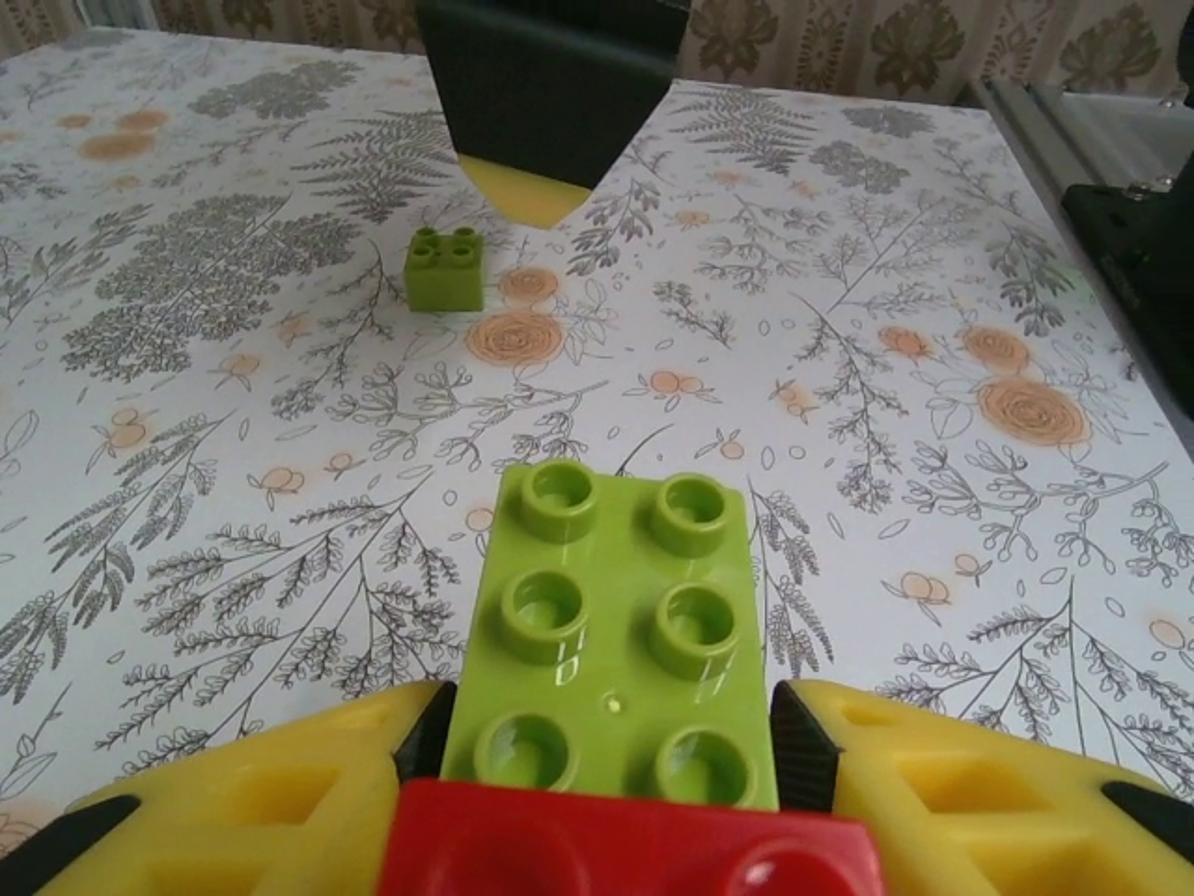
Input: Suppose someone insists the lime-green brick at <610, 682> is not farther from the camera than the small green brick at <441, 271>. Are they wrong or right?
Output: right
Input: If the camera's view of one object were obstructed by the other after lining them up, which would be getting obstructed, the small green brick at <441, 271> or the lime-green brick at <610, 682>?
Output: the small green brick
Input: Scrolling through this picture from its lower end, which of the small green brick at <441, 271> or the lime-green brick at <610, 682> do you come across first?
Output: the lime-green brick
